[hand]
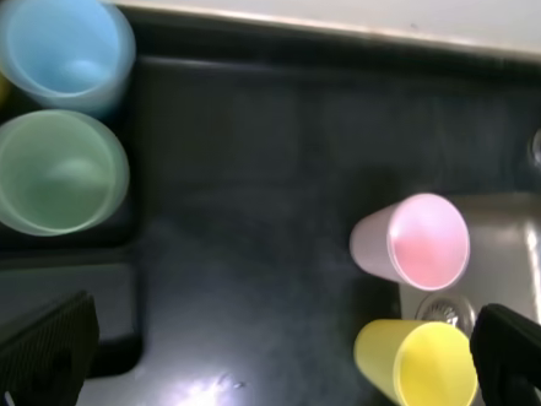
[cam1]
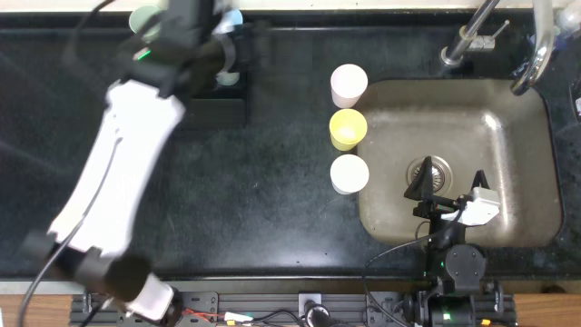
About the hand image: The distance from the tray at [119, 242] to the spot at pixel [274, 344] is sixteen centimetres.
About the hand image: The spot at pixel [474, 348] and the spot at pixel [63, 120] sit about twenty-five centimetres from each other.
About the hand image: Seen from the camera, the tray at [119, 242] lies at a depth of thirty-two centimetres.
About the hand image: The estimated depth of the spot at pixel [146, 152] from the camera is thirty-four centimetres.
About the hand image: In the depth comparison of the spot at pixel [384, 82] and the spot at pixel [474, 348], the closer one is the spot at pixel [474, 348].
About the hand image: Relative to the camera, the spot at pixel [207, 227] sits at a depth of thirty-five centimetres.
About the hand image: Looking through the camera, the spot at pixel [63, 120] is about twenty-five centimetres away.
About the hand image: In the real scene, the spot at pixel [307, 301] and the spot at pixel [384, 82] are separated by twenty-five centimetres, point to point.
